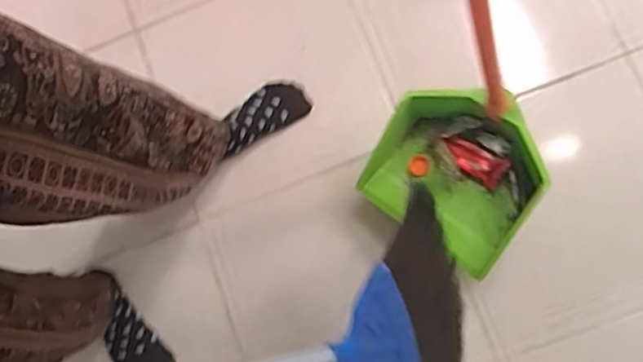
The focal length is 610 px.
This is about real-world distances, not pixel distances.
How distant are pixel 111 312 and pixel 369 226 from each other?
45.9 cm

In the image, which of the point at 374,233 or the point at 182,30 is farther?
the point at 182,30

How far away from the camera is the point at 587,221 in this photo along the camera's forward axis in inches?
40.69

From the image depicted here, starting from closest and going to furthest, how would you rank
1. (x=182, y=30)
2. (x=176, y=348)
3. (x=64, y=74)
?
(x=64, y=74)
(x=176, y=348)
(x=182, y=30)

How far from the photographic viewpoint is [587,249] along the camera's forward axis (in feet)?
3.354

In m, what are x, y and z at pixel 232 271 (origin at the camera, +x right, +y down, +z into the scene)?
(-0.156, 0.160, 1.070)

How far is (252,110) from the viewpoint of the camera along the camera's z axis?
1.074m

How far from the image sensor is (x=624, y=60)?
1028mm

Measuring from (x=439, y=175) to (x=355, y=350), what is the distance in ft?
1.188

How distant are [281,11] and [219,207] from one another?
1.283 feet

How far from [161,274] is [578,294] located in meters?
0.712

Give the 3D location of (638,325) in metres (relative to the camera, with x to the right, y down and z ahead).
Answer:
(0.506, 0.231, 0.971)

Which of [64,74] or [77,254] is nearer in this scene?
[64,74]

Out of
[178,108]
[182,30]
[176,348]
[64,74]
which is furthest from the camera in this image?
[182,30]

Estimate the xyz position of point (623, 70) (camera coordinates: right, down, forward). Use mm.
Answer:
(511, -187, 1031)

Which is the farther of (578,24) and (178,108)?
(578,24)

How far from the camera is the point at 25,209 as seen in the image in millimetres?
617

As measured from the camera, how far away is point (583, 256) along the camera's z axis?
102.0 centimetres

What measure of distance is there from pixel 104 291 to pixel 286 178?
361 mm

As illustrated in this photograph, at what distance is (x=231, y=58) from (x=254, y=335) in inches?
20.13

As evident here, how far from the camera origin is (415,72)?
1.082m

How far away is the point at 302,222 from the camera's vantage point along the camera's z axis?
1073mm

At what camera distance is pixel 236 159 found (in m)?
1.100
